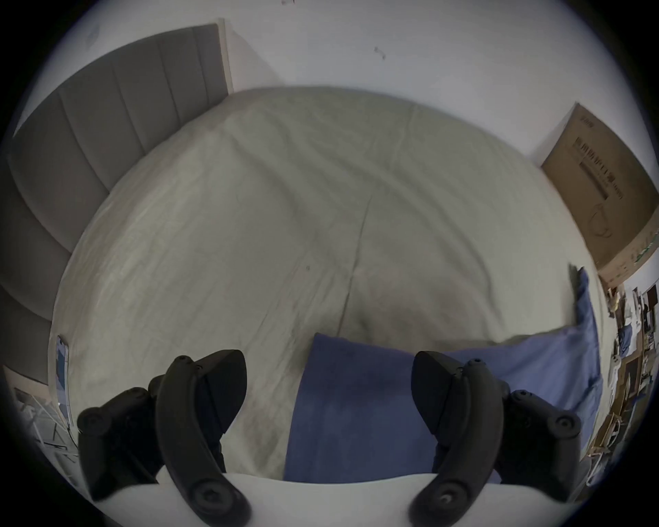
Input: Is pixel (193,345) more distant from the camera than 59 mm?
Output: Yes.
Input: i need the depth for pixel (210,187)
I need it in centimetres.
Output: 21.1
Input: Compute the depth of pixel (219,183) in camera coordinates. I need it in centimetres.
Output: 21.5
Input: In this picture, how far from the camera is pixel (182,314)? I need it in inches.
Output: 5.4
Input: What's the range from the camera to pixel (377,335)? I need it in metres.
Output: 0.139
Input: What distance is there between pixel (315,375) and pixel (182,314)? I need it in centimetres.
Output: 12.4
